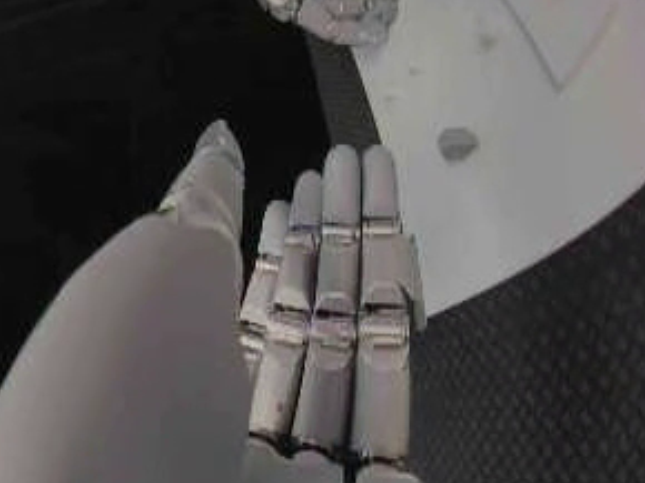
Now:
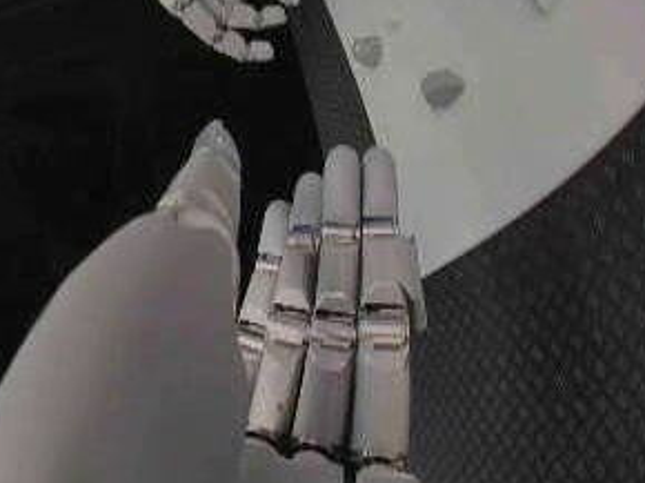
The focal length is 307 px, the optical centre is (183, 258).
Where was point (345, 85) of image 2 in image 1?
[363, 121]
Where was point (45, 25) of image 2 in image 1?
[63, 32]
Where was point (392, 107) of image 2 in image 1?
[408, 151]
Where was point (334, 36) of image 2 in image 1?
[353, 71]
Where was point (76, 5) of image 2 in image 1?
[94, 14]
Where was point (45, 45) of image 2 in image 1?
[62, 52]
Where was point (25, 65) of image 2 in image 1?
[42, 71]
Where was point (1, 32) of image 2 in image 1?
[18, 36]
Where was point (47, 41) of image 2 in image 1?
[65, 48]
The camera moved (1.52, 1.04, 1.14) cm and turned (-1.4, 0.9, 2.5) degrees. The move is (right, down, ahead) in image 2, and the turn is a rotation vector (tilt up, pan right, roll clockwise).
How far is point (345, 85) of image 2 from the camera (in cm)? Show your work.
In image 1: (363, 121)
Lens distortion: too large to triangulate
Depth by eye ≈ 28.1 cm
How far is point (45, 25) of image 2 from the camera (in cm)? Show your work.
In image 1: (63, 32)
Lens distortion: too large to triangulate
Depth by eye ≈ 97.0 cm
